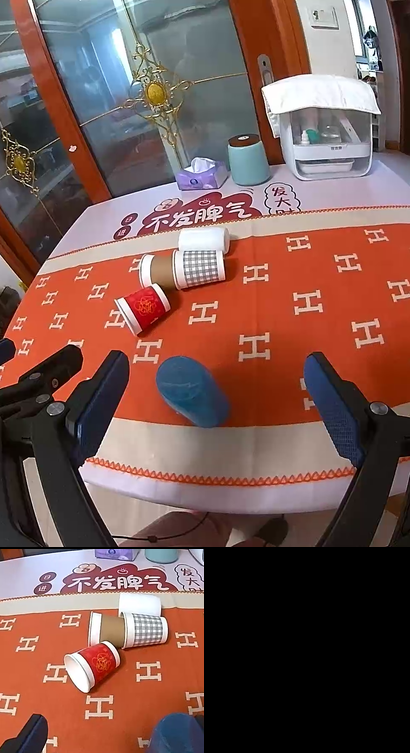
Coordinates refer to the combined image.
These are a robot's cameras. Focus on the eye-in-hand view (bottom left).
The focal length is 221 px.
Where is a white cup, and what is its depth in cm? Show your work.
Location: (139, 604)
Opposite edges: (118, 603), (161, 605)
Size in pixels = √((161 − 118)² + (605 − 603)²) = 43 px
Real size ≈ 9.5 cm
Distance from the camera = focal length × real size ÷ size in pixels = 221 × 9.5 ÷ 43 = 48.8 cm
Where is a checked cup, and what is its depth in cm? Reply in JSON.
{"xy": [147, 630], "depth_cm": 42.0}
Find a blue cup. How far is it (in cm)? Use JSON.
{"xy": [169, 746], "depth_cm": 23.3}
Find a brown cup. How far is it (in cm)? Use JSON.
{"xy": [105, 633], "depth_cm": 41.4}
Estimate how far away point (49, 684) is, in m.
0.409
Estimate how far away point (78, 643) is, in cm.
47.4
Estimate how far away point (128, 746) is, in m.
0.332
